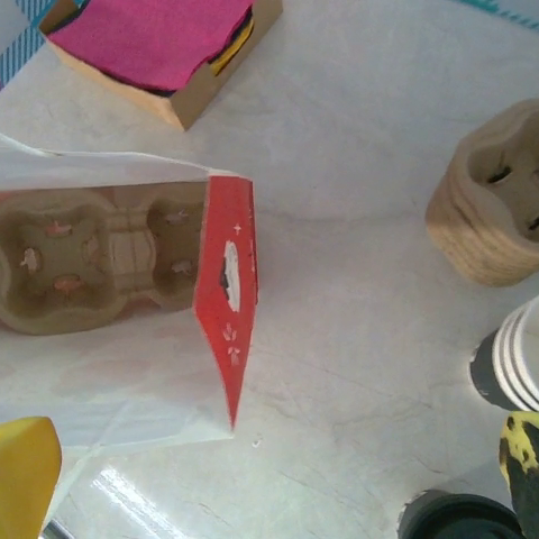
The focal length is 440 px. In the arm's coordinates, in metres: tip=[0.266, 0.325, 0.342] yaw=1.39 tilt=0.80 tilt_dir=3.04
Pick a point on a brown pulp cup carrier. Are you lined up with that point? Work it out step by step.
Brown pulp cup carrier: at (538, 182)
Spot straight below the gripper: (305, 428)
Error right in the picture: about 0.187 m
Error up in the picture: about 0.179 m
Picture right, in the arm's axes = (cos(yaw), sin(yaw)) = (cos(1.39), sin(1.39)) = (0.180, 0.984)
Picture up, in the arm's axes = (-sin(yaw), cos(yaw)) = (-0.984, 0.180)
Move = error right * picture right + error up * picture up = 0.187 * (0.180, 0.984) + 0.179 * (-0.984, 0.180) = (-0.142, 0.216) m
New position = tip + move = (0.266, 0.325) + (-0.142, 0.216) = (0.124, 0.541) m
Length of the move = sqrt((-0.142)^2 + 0.216^2) = 0.258 m
Lined up (within 0.02 m)? 0.258 >= 0.02, so no
